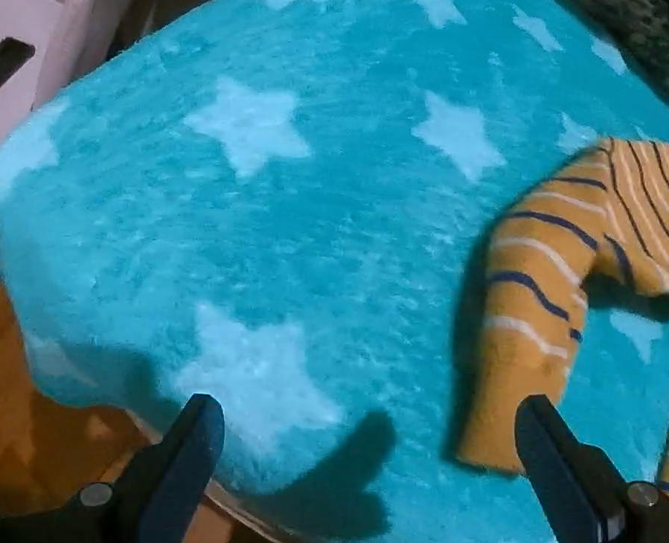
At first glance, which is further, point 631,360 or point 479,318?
point 631,360

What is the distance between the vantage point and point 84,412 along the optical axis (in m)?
0.743

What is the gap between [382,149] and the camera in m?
0.208

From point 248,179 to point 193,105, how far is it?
4.5 centimetres

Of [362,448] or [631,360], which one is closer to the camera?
[362,448]

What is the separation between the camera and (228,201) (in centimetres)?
17.4

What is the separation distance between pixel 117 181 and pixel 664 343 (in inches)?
12.25

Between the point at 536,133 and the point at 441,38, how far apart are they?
84 millimetres

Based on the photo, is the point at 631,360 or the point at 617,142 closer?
the point at 631,360

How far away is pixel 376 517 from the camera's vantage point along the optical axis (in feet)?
0.499

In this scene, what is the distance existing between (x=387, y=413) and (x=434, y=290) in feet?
0.185

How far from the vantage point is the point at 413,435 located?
0.164 m

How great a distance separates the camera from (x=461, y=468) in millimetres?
164

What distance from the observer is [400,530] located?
152 mm

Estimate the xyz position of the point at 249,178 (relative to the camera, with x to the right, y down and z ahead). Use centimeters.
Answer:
(-3.5, -3.7, 18.0)

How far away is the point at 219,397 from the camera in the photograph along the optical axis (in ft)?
0.496

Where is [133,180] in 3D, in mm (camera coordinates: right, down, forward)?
(-80, -36, 166)
